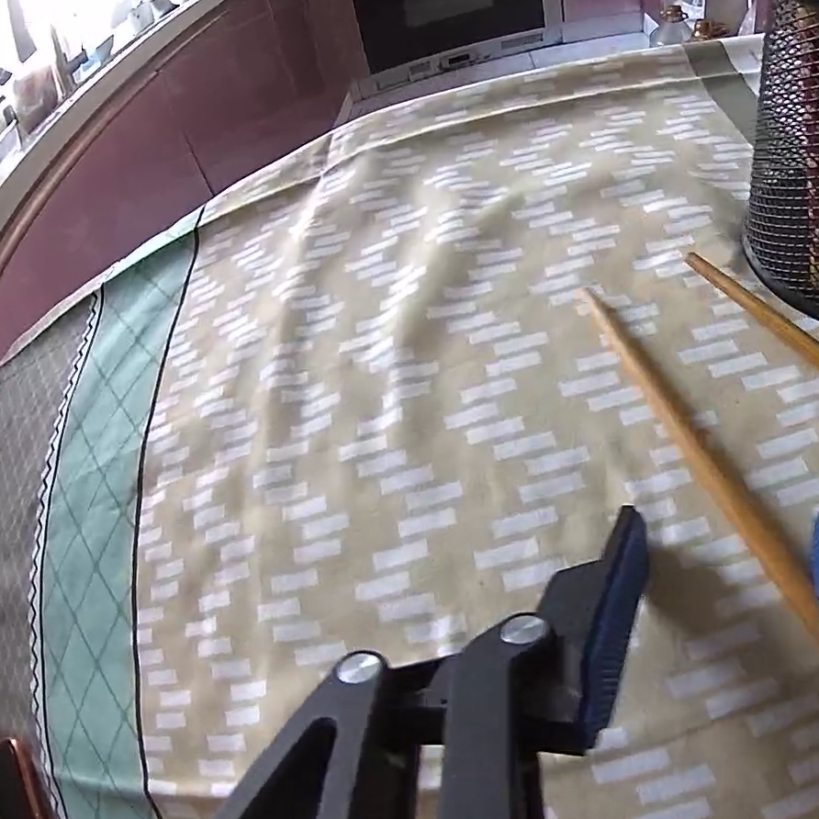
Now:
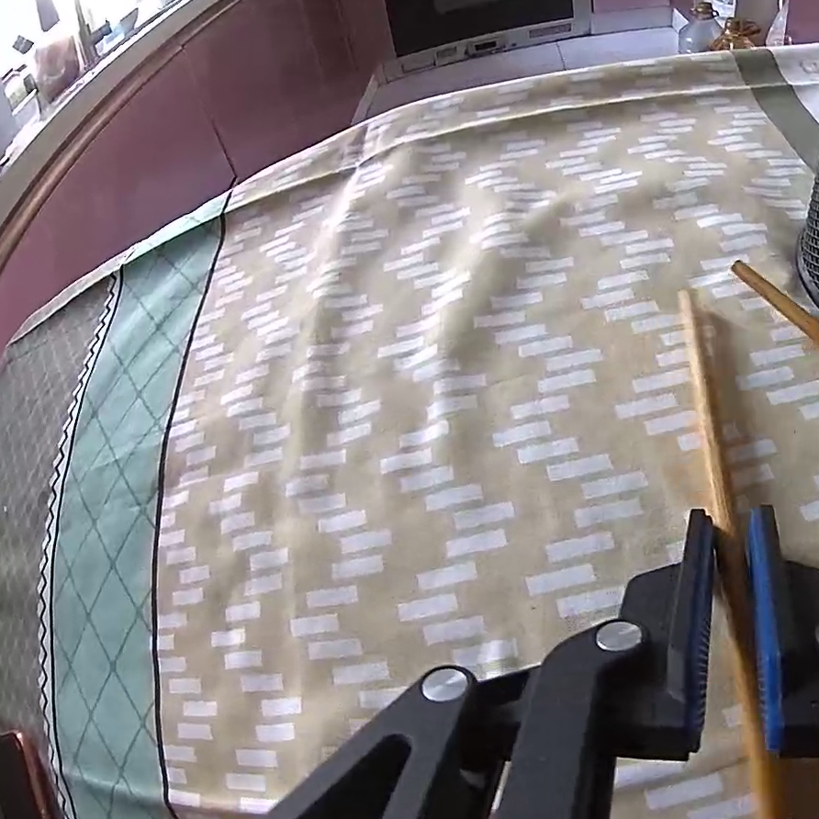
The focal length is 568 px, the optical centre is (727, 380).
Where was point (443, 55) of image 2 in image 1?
[416, 70]
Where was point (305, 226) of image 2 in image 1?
[273, 235]
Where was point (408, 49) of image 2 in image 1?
[381, 65]
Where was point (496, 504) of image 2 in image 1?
[446, 484]
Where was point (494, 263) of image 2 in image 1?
[447, 256]
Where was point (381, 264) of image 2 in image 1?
[343, 266]
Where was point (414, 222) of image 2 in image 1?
[374, 224]
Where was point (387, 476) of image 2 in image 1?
[345, 464]
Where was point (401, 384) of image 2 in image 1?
[359, 376]
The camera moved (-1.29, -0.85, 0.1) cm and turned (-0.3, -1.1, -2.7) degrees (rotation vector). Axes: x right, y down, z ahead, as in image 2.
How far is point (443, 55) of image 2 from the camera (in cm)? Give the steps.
Match in image 1: (416, 70)
Lens distortion: too large to triangulate
Depth ≈ 179.4 cm
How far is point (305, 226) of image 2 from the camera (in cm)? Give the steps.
Match in image 1: (273, 235)
Lens distortion: too large to triangulate
Depth ≈ 18.6 cm
